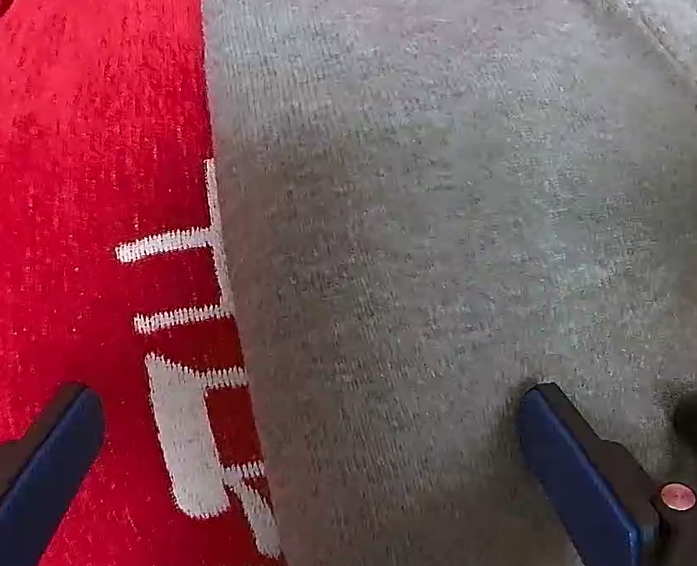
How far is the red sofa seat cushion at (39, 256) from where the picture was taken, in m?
about 0.164 meters
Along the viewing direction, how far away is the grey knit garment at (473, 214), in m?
about 0.120 meters
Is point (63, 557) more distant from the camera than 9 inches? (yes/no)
no
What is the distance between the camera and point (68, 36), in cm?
about 20.6 centimeters
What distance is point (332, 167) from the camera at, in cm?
about 12.3 centimeters
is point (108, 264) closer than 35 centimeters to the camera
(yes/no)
yes
